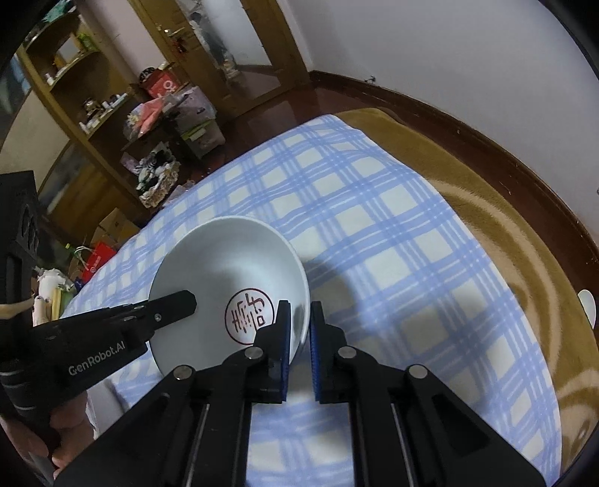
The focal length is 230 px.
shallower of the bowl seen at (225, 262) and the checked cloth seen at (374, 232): The bowl.
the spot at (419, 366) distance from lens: 6.3 cm.
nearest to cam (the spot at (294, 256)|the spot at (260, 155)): The spot at (294, 256).
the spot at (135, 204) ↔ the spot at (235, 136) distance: 80.8 cm.
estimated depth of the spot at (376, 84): 107.4 cm.
